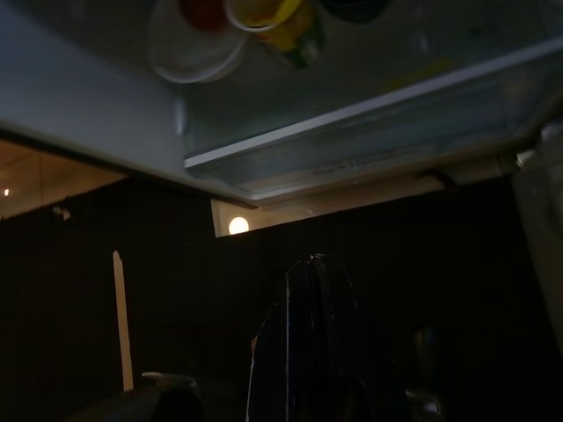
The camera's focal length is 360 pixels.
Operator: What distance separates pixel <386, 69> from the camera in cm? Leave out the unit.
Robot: 41.2
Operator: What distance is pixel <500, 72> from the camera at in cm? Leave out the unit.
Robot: 34.6
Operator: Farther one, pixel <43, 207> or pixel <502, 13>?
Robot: pixel <43, 207>
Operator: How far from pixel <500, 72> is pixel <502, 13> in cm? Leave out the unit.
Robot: 7.4
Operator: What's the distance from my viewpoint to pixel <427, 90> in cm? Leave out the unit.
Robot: 36.0
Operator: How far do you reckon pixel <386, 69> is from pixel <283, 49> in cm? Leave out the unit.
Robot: 12.6
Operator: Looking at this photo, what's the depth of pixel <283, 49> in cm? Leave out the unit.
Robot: 37.5
